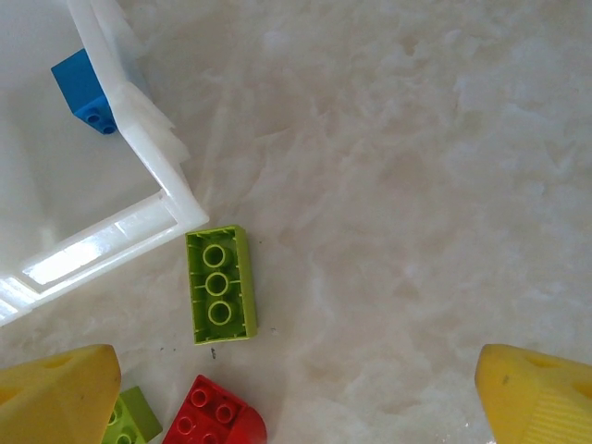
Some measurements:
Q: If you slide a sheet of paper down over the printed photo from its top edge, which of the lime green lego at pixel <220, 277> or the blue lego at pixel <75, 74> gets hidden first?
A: the blue lego
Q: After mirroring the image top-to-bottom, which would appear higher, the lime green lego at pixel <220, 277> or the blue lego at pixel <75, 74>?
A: the lime green lego
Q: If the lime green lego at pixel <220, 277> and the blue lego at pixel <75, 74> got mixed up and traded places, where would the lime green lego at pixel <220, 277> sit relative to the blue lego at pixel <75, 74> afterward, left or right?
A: left
